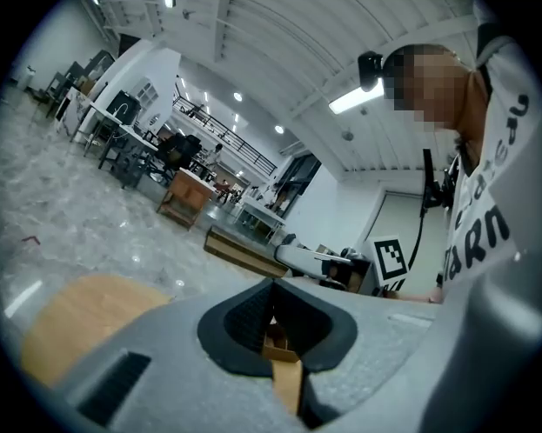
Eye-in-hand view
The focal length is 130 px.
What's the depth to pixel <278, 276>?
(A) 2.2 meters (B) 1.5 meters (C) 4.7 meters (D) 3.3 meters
(A)

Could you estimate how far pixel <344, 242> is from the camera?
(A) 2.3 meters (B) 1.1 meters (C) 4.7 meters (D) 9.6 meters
(A)

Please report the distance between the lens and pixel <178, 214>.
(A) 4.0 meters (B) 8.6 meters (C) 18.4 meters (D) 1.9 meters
(D)

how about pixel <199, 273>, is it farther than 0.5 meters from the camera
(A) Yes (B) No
(A)

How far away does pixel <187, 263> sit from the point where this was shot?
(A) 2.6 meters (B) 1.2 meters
(B)

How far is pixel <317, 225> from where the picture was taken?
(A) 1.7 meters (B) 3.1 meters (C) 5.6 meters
(B)

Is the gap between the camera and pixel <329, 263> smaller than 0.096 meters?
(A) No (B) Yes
(A)

